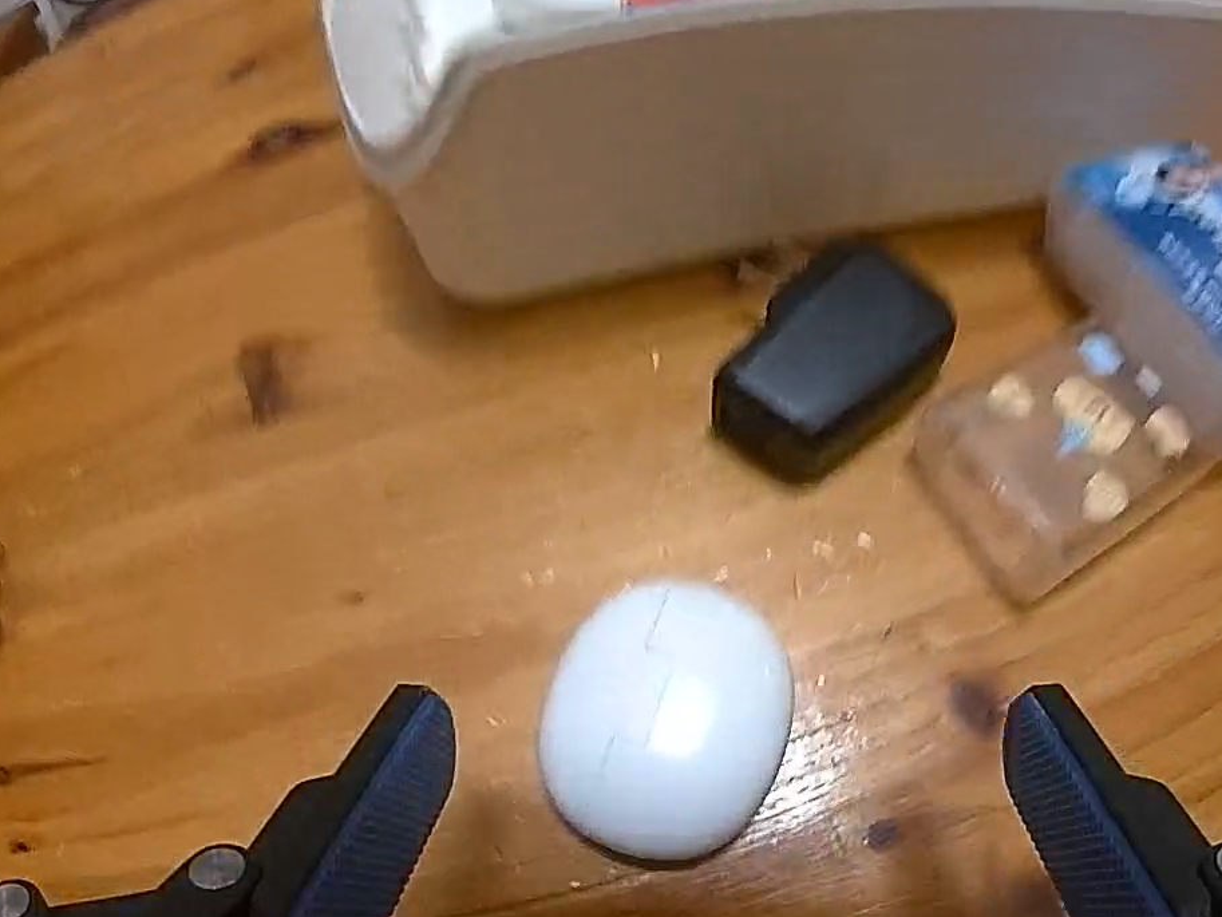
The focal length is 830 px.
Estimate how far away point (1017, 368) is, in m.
0.172
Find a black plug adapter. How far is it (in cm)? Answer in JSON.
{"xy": [834, 378], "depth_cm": 17.6}
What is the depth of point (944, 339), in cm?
18.4
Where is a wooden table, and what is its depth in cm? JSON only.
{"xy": [117, 384], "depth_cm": 19.7}
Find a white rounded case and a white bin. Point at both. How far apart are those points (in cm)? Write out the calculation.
White rounded case: pixel (664, 722), depth: about 14.1 cm
White bin: pixel (853, 117), depth: about 17.6 cm
Offset across the image: about 13.3 cm
Depth offset = 17.6 - 14.1 = 3.5 cm
Straight-line distance = sqrt(offset across the image^2 + depth offset^2) = sqrt(13.3^2 + 3.5^2) = 13.8 cm
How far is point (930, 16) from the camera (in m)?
0.151
